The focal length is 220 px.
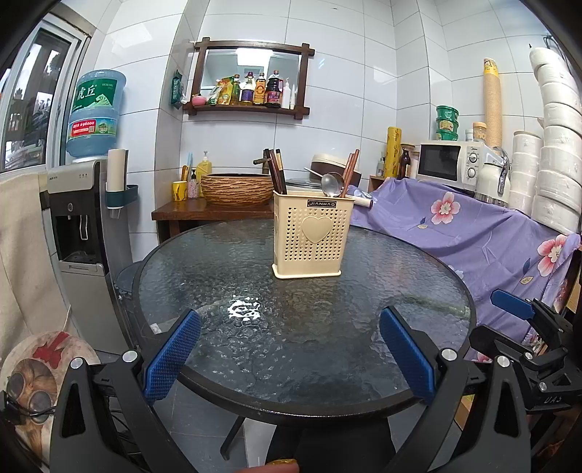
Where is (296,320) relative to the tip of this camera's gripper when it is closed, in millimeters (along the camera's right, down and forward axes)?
(8, 74, 181)

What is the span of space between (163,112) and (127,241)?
26.16 inches

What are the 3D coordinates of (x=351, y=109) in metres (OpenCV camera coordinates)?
(0.419, -0.935, 1.293)

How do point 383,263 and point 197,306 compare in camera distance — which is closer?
point 197,306

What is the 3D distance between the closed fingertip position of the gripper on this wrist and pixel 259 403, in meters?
0.13

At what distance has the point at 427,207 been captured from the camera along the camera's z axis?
92.9 cm

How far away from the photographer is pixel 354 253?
574mm

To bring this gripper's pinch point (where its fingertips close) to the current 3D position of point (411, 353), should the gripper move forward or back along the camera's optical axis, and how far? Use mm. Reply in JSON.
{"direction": "back", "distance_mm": 56}

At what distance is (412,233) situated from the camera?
34.18 inches

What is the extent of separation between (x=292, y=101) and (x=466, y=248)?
123.9 centimetres

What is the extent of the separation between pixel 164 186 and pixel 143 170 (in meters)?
0.17

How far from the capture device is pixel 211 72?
1044mm

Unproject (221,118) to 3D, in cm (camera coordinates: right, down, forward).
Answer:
(-42.9, -78.4, 117.5)

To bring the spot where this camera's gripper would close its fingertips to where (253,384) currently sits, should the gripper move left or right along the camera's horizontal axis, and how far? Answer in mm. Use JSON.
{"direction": "left", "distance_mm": 39}

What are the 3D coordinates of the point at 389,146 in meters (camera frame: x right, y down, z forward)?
(0.653, -0.653, 1.272)

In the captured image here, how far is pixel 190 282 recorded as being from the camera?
0.38 m

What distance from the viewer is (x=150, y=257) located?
17.65 inches

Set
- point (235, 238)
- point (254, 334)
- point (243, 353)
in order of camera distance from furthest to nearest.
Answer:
point (235, 238), point (254, 334), point (243, 353)

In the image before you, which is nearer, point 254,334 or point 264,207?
point 254,334

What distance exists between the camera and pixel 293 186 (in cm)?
99.7

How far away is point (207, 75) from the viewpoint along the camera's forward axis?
1.05 metres

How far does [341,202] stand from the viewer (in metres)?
0.39

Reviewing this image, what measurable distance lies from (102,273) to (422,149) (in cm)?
173.8

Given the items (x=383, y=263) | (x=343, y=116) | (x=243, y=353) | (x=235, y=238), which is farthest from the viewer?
(x=343, y=116)

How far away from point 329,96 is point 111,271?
1599mm

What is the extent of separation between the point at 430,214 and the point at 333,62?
1205 millimetres

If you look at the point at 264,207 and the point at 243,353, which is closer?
the point at 243,353
